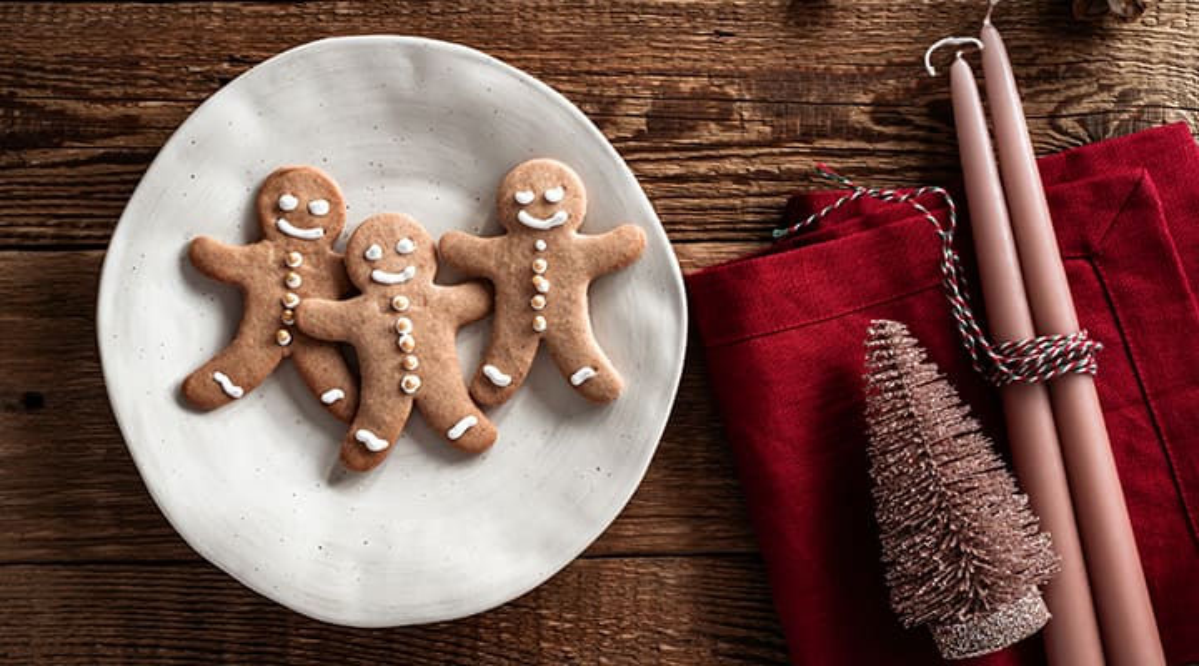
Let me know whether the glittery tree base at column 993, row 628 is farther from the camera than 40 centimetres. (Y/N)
Y

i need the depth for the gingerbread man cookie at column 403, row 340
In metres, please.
Estimated at 0.554 metres.

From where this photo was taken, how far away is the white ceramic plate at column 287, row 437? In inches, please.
That's 22.7 inches.

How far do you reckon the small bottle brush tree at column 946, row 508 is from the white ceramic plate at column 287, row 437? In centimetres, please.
roughly 28.9 centimetres

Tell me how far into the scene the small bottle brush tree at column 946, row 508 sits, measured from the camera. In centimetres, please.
Depth: 52.9 centimetres.

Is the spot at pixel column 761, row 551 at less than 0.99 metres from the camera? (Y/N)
Y

